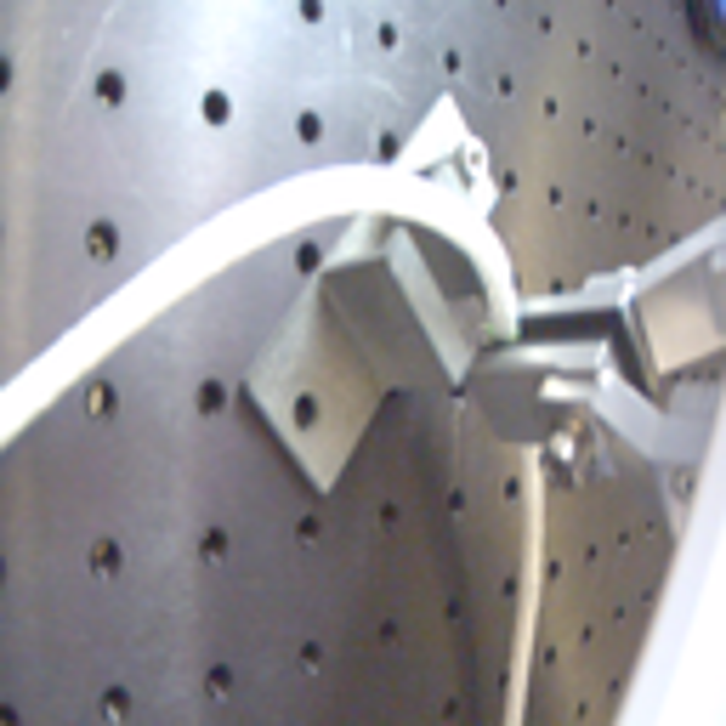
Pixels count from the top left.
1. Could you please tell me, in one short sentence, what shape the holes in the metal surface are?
The holes are round.
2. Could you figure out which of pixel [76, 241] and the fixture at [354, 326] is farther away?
The fixture at [354, 326]
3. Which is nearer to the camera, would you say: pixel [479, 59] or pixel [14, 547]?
Pixel [14, 547]
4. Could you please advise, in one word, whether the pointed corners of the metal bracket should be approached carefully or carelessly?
Carefully
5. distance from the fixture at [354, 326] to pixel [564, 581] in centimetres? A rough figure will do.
11 centimeters
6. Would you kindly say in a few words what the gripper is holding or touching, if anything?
A white cable
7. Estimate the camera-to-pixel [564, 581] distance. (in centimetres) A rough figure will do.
20 centimeters
